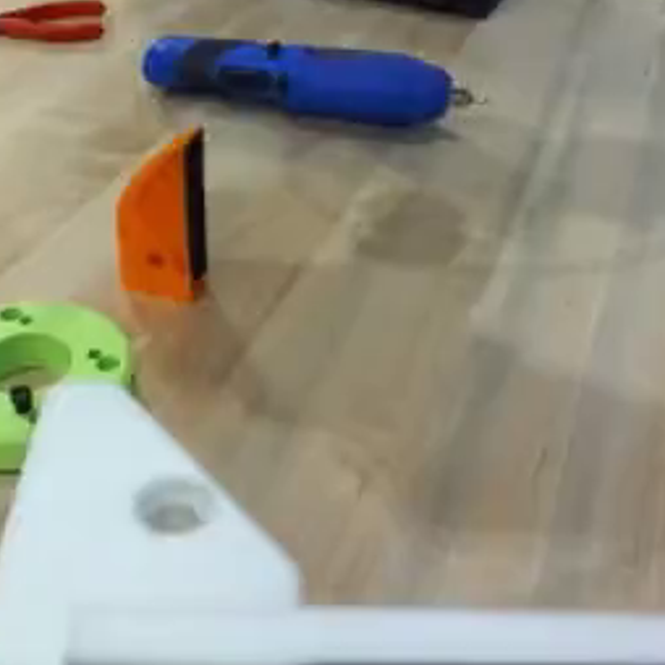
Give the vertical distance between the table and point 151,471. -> Roughly 0.203 m.
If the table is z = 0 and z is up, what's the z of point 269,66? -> Roughly 0.034 m.
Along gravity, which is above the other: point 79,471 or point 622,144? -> Point 79,471.
